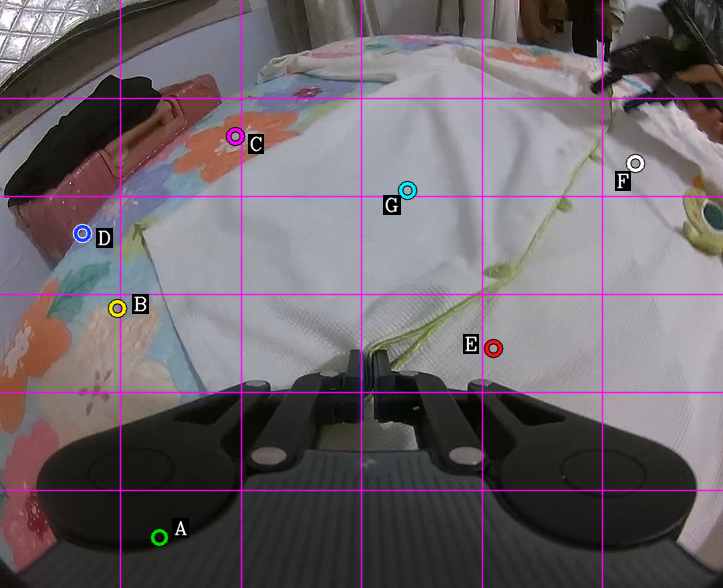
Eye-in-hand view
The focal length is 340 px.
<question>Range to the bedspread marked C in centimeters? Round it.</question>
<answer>Looks like 41 cm.</answer>
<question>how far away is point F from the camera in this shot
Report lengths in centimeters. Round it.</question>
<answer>27 cm or so.</answer>
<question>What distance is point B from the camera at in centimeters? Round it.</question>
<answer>I'd say 23 cm.</answer>
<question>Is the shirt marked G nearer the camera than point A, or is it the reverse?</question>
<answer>It's point A.</answer>
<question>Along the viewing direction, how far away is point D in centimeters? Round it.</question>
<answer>Roughly 33 cm.</answer>
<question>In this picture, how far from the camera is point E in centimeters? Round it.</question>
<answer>I'd estimate 17 cm.</answer>
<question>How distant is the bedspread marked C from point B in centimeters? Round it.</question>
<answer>It's about 29 cm.</answer>
